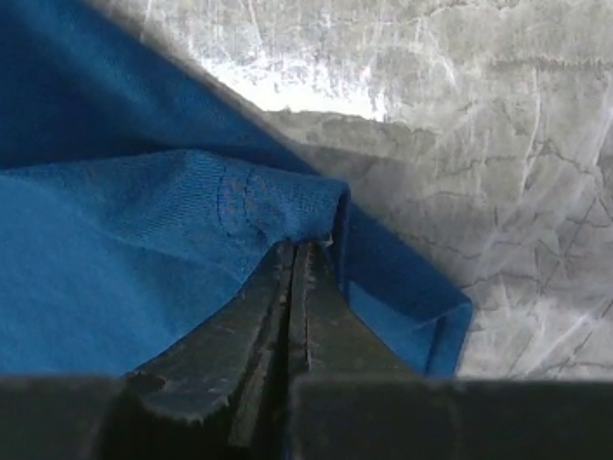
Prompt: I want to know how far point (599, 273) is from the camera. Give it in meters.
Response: 0.140 meters.

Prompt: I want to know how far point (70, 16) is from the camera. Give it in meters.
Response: 0.158 meters.

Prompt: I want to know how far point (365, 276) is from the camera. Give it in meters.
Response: 0.154 meters.

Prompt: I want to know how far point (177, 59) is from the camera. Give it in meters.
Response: 0.158 meters.

